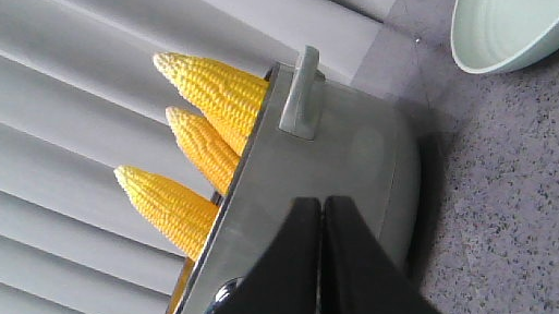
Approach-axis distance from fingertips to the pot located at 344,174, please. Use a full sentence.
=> Looking down the gripper's axis, the fingertips are behind the pot located at 344,174 by 20.7 centimetres.
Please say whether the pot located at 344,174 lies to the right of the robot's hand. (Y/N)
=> Y.
